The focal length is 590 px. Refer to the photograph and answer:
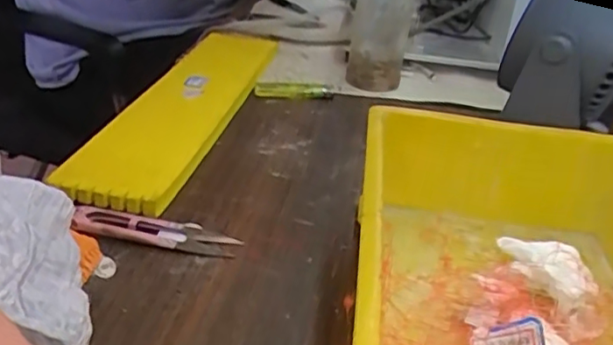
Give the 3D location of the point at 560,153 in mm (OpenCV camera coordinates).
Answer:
(160, -12, 371)

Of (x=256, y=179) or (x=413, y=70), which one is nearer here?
(x=256, y=179)

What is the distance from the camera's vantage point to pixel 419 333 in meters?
0.311

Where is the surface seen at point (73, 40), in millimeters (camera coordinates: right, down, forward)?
(-320, -181, 808)

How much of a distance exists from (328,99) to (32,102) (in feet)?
1.957

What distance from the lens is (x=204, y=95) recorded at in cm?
51.9

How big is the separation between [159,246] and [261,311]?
8.0 centimetres

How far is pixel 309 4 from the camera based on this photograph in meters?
0.820

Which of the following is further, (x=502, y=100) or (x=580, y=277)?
(x=502, y=100)

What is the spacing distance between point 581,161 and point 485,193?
62mm

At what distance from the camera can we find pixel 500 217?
0.409 m

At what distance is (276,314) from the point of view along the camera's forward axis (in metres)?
0.320

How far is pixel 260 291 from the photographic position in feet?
1.101

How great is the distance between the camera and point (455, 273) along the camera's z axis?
1.129 ft

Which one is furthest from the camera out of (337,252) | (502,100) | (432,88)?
(432,88)

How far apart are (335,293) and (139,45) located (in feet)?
1.973

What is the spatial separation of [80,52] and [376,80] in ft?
1.413

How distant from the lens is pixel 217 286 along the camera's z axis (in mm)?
331

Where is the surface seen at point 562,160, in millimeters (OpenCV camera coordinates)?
(162, -7, 372)

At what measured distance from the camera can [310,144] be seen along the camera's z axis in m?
0.483

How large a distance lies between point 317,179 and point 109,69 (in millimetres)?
469

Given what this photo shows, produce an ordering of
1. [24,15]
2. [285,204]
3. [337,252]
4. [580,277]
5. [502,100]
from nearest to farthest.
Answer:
[580,277] → [337,252] → [285,204] → [502,100] → [24,15]

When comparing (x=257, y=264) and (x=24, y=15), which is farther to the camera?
(x=24, y=15)
